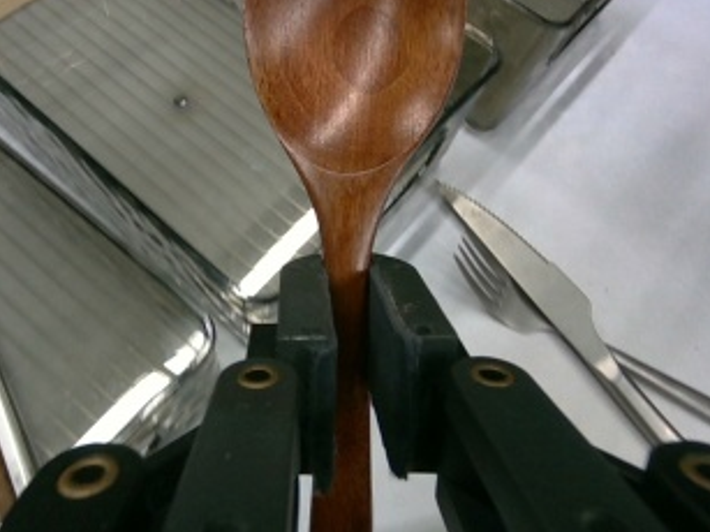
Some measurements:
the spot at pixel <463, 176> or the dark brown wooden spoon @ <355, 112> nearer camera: dark brown wooden spoon @ <355, 112>
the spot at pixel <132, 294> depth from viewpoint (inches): 8.8
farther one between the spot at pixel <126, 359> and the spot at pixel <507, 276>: spot at pixel <507, 276>
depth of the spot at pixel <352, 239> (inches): 3.3
